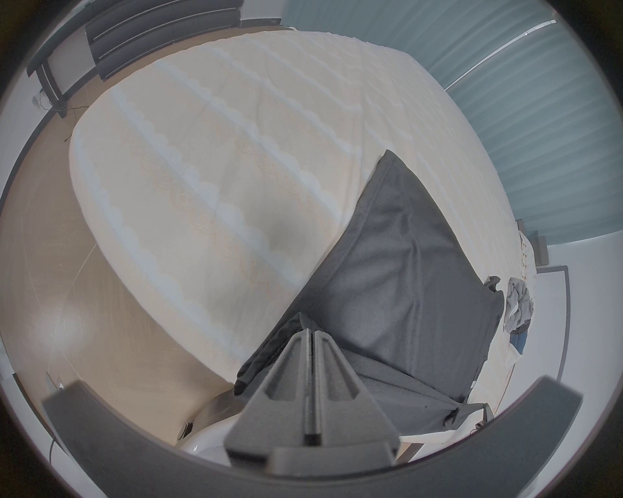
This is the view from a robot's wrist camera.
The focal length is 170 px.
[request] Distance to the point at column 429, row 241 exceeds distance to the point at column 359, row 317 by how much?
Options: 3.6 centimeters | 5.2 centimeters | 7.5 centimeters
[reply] 5.2 centimeters
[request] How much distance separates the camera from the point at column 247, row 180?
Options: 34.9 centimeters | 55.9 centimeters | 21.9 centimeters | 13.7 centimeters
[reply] 13.7 centimeters
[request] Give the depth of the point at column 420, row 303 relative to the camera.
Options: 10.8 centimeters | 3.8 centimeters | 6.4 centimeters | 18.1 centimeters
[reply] 18.1 centimeters
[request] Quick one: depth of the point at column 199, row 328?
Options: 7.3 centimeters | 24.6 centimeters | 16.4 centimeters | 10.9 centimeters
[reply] 10.9 centimeters
